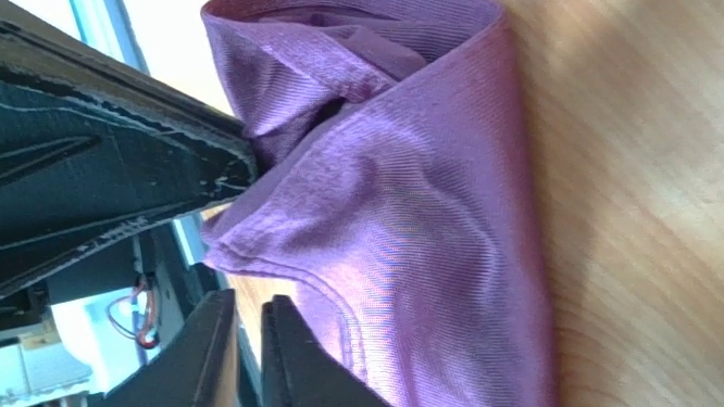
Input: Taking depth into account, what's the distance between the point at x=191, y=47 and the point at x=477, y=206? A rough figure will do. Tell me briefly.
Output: Looks like 0.19 meters.
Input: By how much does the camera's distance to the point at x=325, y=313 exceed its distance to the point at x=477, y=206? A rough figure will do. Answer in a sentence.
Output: The gap is 0.02 meters.
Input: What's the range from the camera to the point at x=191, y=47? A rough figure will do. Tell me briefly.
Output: 0.28 meters or so.
